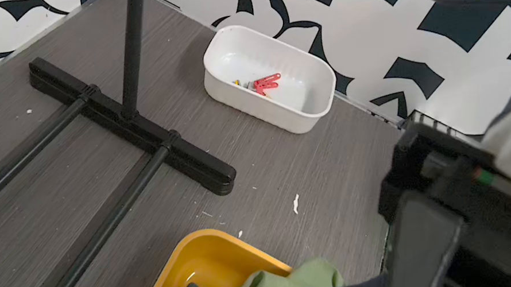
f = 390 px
how big is the white plastic tub lengthwise
[A] 25.5 centimetres
[B] 12.9 centimetres
[C] 6.5 centimetres
[D] 3.3 centimetres
Answer: A
Tell me how far into the scene the white plastic tub sits, measured from the camera.
[A] 80.6 centimetres
[B] 273.6 centimetres
[C] 148.5 centimetres
Answer: A
